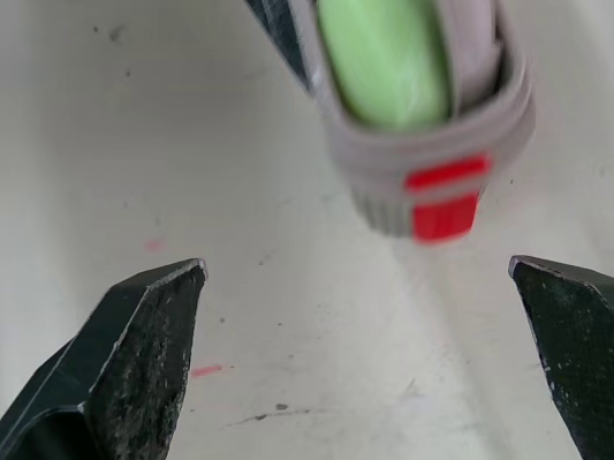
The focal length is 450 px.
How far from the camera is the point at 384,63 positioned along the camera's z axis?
3.44 inches

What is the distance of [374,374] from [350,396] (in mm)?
11

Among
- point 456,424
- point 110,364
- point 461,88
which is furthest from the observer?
point 456,424

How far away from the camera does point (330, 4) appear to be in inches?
3.54

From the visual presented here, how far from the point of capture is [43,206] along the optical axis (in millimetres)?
187

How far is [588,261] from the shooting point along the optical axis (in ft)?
0.493

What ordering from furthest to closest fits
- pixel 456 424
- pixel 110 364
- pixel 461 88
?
pixel 456 424 → pixel 461 88 → pixel 110 364

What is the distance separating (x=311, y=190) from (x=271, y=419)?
0.274ft

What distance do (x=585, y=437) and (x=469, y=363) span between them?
0.251 feet

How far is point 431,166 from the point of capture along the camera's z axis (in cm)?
9.1

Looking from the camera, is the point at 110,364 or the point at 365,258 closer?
the point at 110,364

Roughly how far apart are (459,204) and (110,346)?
0.253ft

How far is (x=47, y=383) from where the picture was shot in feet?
0.197

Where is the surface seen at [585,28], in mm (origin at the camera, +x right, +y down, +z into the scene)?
(107, -77, 169)

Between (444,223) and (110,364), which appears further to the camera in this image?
(444,223)

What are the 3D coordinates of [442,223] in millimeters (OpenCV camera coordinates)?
(33, -2, 108)

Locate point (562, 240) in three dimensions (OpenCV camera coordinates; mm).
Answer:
(89, 4, 152)

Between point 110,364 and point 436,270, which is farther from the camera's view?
point 436,270

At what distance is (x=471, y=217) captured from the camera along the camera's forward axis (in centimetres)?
11.1

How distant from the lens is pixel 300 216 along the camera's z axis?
168mm

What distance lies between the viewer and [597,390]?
0.071m

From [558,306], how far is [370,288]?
0.080m

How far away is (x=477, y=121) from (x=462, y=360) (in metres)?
0.093
